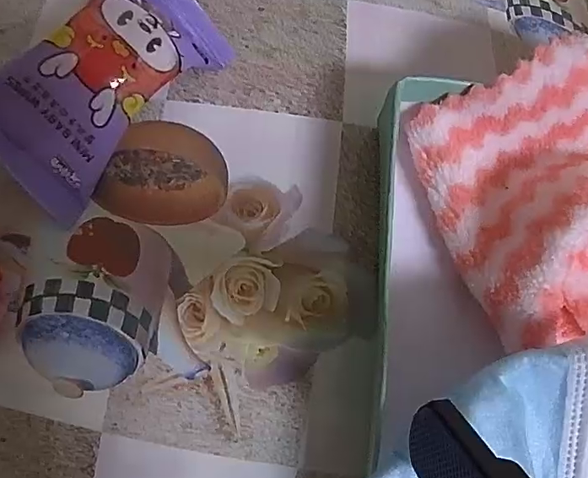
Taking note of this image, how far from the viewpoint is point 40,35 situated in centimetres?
19.1

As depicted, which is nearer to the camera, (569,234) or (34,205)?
(569,234)

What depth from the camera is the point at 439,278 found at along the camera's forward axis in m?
0.173

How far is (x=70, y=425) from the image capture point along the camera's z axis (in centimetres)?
15.5

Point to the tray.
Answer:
[392, 245]

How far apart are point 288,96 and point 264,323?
0.084m

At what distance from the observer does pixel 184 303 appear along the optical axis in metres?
0.168

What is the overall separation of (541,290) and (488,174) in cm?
4.7

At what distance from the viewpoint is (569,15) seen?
21.7cm

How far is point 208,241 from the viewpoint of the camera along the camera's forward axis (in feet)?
0.572

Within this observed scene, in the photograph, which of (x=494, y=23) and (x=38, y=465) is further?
(x=494, y=23)

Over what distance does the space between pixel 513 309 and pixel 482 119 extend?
0.064 meters

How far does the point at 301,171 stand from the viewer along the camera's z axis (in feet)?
0.603

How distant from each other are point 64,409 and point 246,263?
80 millimetres

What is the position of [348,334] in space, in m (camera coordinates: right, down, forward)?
(0.019, 0.031, 0.171)

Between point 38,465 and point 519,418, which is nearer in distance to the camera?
point 519,418

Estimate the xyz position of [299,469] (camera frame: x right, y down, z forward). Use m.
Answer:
(0.004, 0.075, 0.158)

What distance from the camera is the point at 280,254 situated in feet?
0.576
